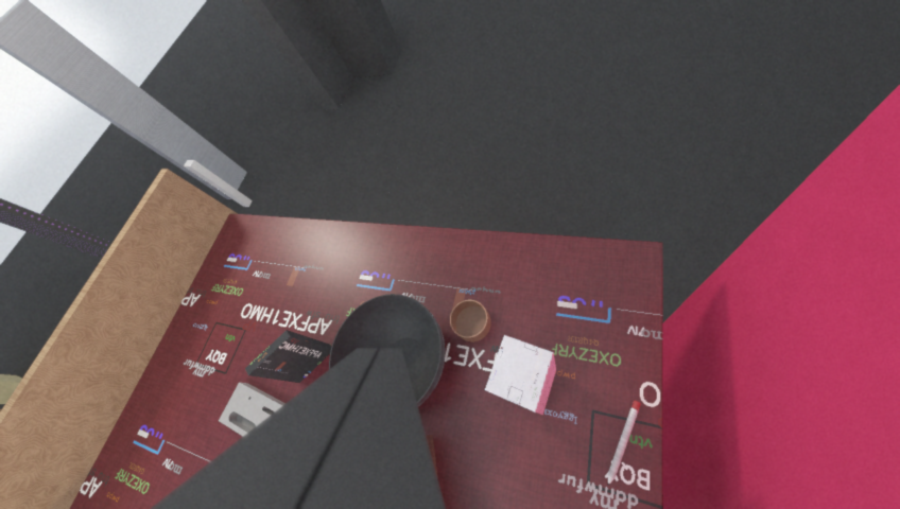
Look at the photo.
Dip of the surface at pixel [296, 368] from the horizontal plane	90°
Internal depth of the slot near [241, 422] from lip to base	1.8 centimeters
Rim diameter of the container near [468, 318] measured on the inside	5.7 centimeters
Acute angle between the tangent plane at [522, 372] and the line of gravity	90°
